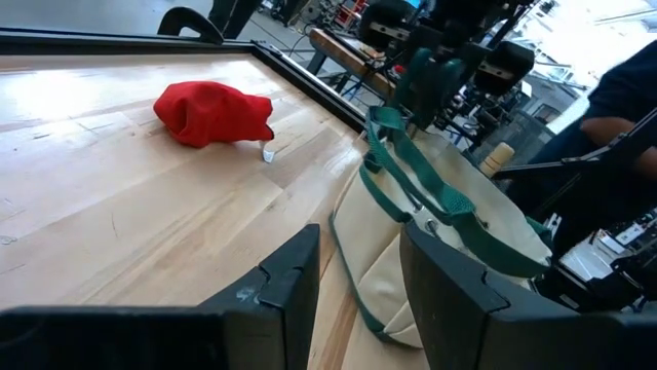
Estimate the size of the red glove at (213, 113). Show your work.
Physical size ≈ 12.5 cm
Edges: (160, 117), (271, 109)
Size in the image = √((271 − 160)² + (117 − 109)²) = 111 px
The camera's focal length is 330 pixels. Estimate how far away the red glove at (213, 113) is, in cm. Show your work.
Depth = focal length × physical size / size in the image = 330 × 12.5 / 111 = 37.2 cm
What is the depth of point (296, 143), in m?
0.521
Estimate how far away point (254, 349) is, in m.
0.043
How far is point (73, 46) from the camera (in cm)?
36.2
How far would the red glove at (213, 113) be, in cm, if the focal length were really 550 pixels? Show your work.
Depth = focal length × physical size / size in the image = 550 × 12.5 / 111 = 61.9 cm
